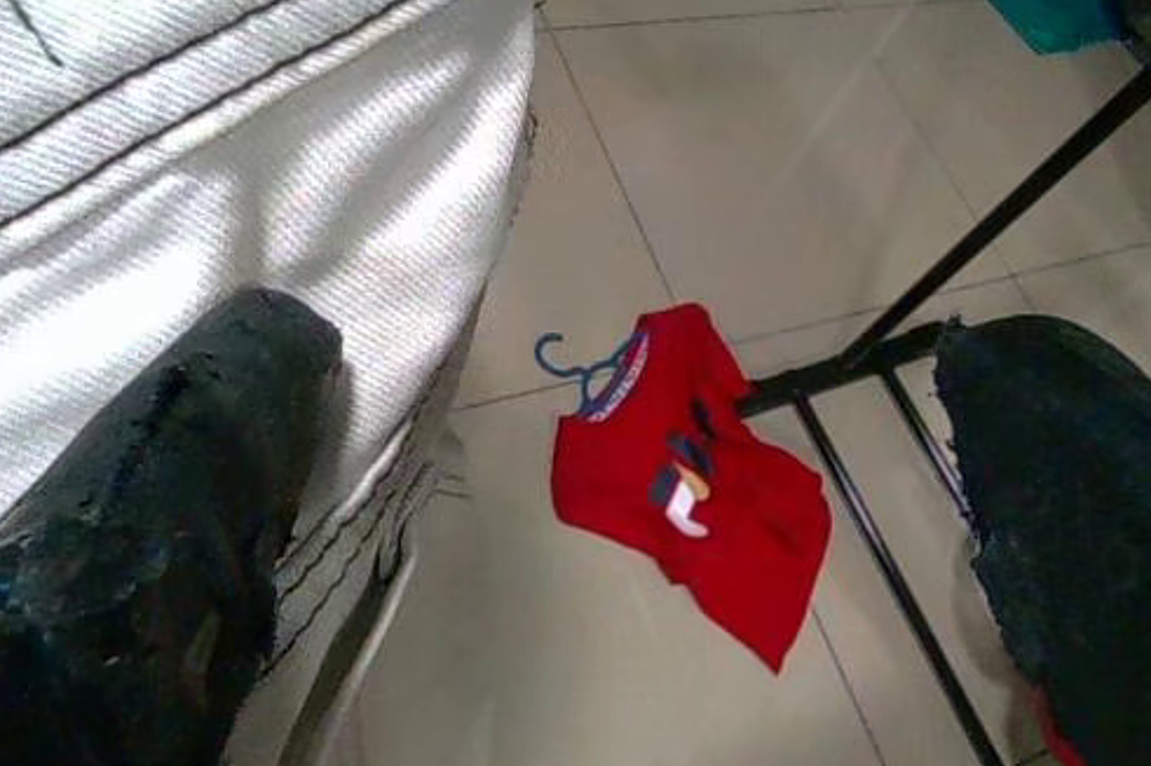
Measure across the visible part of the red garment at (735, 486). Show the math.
Actual size: about 27.9 cm
Edge pixels: (603, 393), (823, 549)
Apparent size = sqrt((823 - 603)^2 + (549 - 393)^2) = 270 px
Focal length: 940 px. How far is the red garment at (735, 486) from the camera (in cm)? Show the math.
Distance = focal length * actual size / apparent size = 940 * 27.9 / 270 = 97.1 cm
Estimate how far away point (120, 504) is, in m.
0.06
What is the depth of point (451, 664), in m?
0.87
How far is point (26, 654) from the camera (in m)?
0.06
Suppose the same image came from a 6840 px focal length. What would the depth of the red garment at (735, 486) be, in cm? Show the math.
Distance = focal length * actual size / apparent size = 6840 * 27.9 / 270 = 706.8 cm
